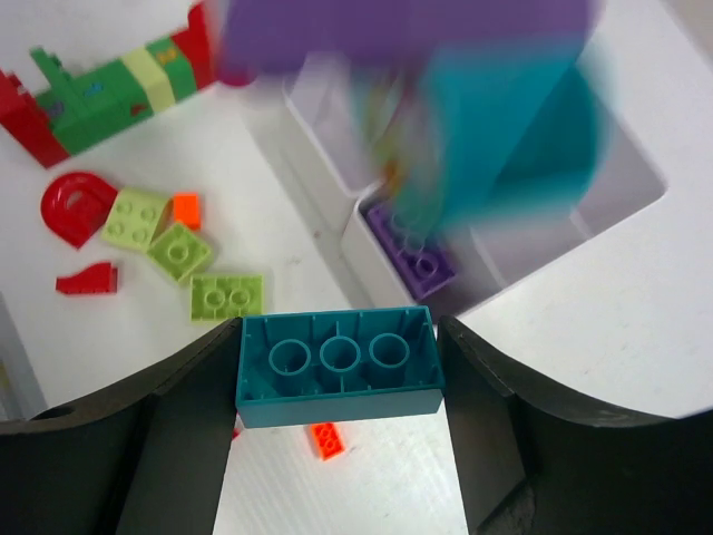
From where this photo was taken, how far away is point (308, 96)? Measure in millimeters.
317 mm.
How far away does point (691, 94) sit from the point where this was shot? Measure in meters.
Depth: 0.462 m.
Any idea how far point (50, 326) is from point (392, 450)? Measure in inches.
About 9.6 in apart.
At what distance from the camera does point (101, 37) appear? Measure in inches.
Somewhere near 13.7 in.
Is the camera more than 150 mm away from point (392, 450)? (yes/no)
Yes
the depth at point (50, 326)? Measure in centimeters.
Its depth is about 28.6 cm.
